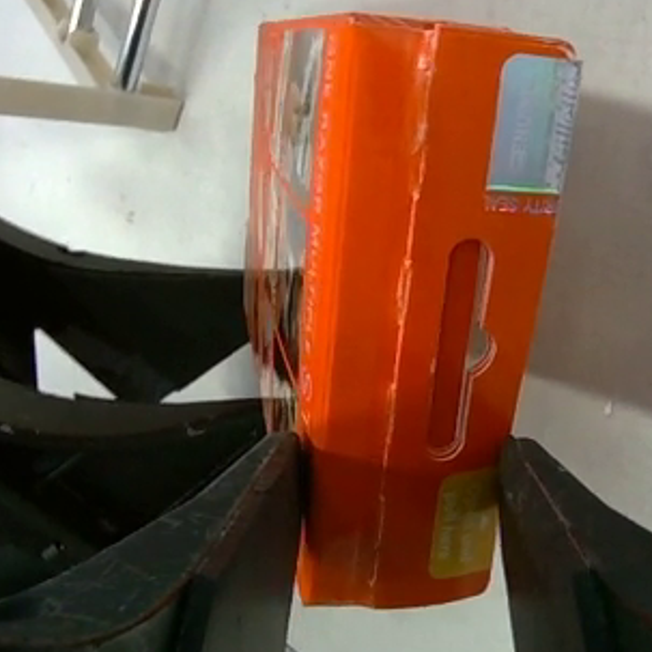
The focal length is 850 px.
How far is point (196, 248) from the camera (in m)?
0.38
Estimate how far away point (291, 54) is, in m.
0.16
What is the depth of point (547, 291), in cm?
23.0
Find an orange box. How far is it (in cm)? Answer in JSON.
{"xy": [412, 143], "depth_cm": 12.0}
